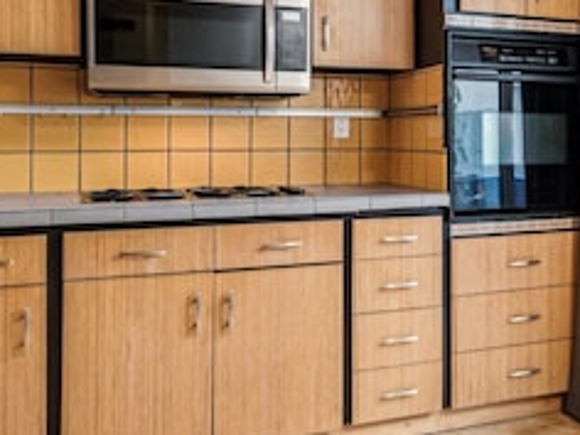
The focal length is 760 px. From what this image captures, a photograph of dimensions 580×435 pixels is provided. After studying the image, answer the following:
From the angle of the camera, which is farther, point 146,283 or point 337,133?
point 337,133

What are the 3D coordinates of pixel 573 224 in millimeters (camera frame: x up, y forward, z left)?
(-38, 3131, -1218)

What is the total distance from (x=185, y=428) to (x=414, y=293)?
3.06 ft

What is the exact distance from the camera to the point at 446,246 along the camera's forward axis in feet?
9.86

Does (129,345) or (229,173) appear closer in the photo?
(129,345)

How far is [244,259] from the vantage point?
2.80 meters

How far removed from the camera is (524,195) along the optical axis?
3.10 meters

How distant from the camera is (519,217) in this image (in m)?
3.08

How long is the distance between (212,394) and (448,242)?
103cm

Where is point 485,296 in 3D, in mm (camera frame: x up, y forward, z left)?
(-322, 3067, -802)

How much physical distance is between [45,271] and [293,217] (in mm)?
801

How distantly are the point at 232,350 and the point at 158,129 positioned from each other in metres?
0.99

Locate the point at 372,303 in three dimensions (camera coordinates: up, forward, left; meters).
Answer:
(-0.32, 2.95, -0.33)

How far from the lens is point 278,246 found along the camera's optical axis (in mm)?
2820

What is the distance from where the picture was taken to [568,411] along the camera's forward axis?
318 centimetres

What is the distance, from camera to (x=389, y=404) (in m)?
3.00

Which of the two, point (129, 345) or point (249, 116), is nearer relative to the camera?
point (129, 345)

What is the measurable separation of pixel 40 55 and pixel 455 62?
1.52 m

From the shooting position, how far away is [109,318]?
2729mm

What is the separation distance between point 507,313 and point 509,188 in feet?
1.71

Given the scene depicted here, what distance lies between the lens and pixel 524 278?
3.11m
